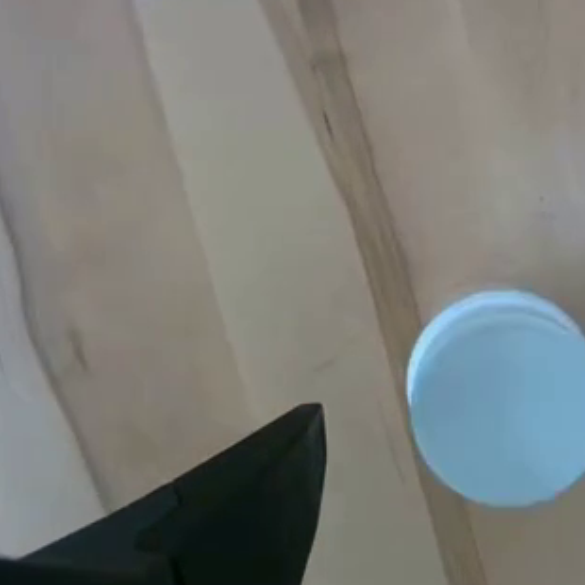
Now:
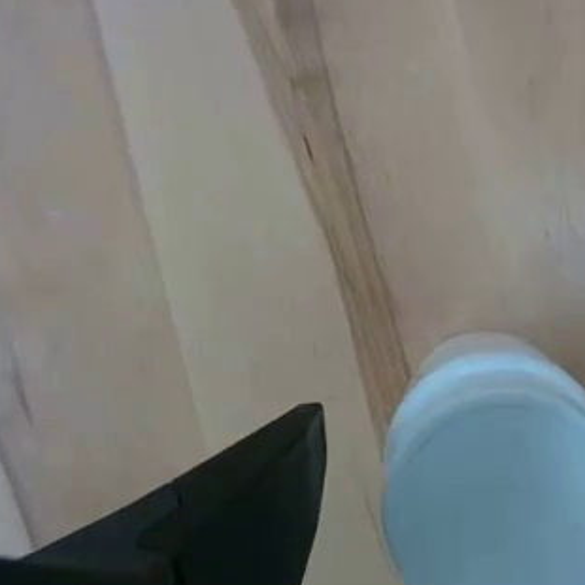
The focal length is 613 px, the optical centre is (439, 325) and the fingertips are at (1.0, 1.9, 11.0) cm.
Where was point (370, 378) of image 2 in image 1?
[388, 326]
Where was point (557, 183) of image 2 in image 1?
[548, 152]
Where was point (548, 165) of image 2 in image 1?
[539, 135]
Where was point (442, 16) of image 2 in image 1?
[445, 4]
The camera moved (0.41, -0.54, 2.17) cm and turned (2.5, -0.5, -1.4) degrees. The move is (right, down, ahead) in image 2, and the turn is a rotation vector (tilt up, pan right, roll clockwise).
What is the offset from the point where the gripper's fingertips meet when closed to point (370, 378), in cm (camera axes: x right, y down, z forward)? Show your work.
Same point in image 1: (388, 326)
Lens distortion: small
Corrected for the turn = (388, 326) rotated by (-2.5, 0.5, 1.4) degrees = (393, 352)
Parallax in y = 352 - 378 = -26 px
Pixels from centre = 352 - 325 = 27 px
Depth = (focal length × move down - pixels from centre × move ahead) / parallax = (613 × (-0.54) - 27 × 2.17) / (-26) = (-331.02 - 58.59) / (-26) = -389.61 / (-26) = 15.0 cm
Right of the camera = (x - centre x) × depth / focal length = (370 - 439) × 15.0 / 613 = -1.7 cm
Down from the camera = (y - centre y) × depth / focal length = (378 - 325) × 15.0 / 613 = 1.3 cm
Offset = (right, down, depth) - fingertips = (-1.7, 1.3, 15.0) - (1.0, 1.9, 11.0) = (-2.7, -0.6, 4.0) cm
If I closed now, would that point be between the fingertips? no
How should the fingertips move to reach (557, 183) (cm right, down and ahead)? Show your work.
Same point in image 1: (548, 152)
Lens distortion: small
Corrected for the turn = (548, 152) rotated by (-2.5, 0.5, 1.4) degrees = (556, 183)
Parallax in x = 556 - 557 = -1 px, too small to triangulate
Estimated depth ≈ 15.2 cm
Right of the camera = (x - centre x) × depth / focal length = (557 - 439) × 15.2 / 613 = 2.9 cm
Down from the camera = (y - centre y) × depth / focal length = (183 - 325) × 15.2 / 613 = -3.5 cm
Offset = (right, down, depth) - fingertips = (2.9, -3.5, 15.2) - (1.0, 1.9, 11.0) = (1.9, -5.4, 4.2) cm
If I closed now, would that point be between the fingertips? no
